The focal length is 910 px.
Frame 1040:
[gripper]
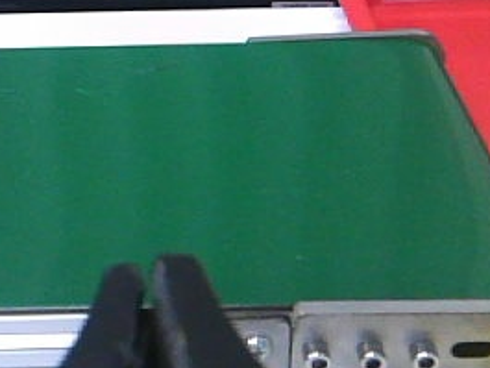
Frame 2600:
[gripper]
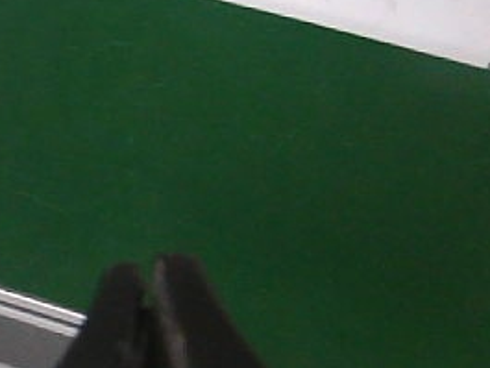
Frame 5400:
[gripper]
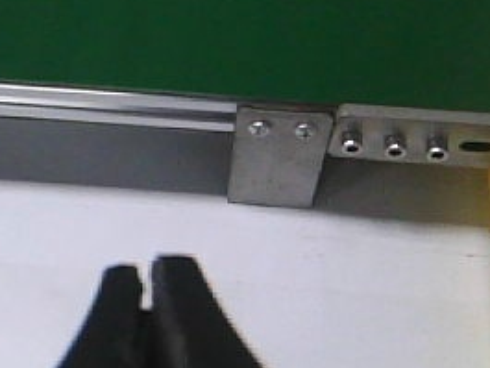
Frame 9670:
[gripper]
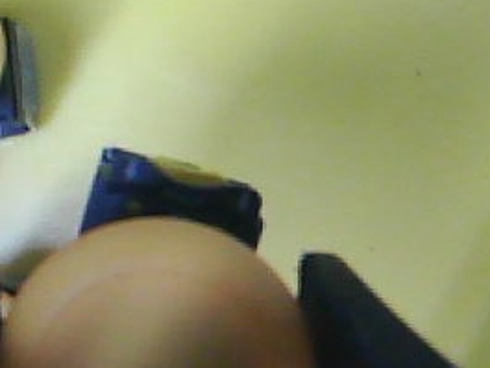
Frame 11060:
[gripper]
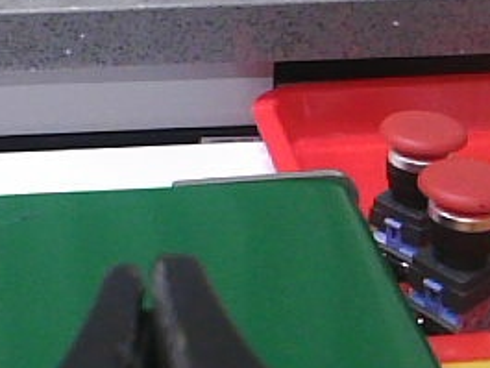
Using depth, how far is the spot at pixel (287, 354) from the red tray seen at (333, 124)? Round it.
29 centimeters.
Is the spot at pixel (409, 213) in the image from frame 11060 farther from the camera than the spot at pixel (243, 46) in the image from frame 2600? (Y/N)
Y.
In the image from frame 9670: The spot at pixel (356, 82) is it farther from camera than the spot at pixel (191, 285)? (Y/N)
Y.
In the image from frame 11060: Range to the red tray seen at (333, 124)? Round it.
57 centimeters.
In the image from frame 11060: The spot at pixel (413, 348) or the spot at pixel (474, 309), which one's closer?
The spot at pixel (413, 348).
